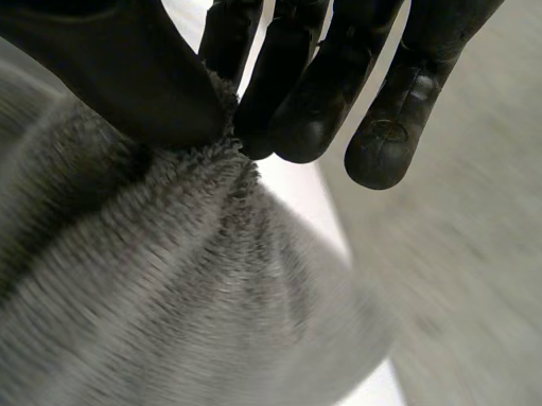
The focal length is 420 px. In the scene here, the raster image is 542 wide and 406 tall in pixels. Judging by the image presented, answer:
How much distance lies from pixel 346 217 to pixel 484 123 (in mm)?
238

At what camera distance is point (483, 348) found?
572 millimetres

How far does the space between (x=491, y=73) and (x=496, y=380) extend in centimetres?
41.4

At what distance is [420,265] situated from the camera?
619 mm

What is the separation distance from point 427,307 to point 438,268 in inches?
2.27

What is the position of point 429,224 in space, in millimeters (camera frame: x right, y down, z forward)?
(228, 30, 620)

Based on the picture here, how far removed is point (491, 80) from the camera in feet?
1.968

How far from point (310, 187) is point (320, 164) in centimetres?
7.7

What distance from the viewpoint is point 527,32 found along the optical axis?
584 millimetres

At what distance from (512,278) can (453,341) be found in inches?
4.56

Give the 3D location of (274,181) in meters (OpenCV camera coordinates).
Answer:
(0.004, -0.028, 0.552)

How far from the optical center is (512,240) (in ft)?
1.863

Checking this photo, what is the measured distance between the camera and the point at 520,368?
55.0 centimetres

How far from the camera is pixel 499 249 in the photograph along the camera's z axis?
57.5 cm

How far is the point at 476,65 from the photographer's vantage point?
0.611m

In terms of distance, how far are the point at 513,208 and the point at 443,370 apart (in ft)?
0.785

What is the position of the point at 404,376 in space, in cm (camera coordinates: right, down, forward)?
(19.0, 24.8, 61.3)

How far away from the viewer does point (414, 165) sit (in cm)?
63.8
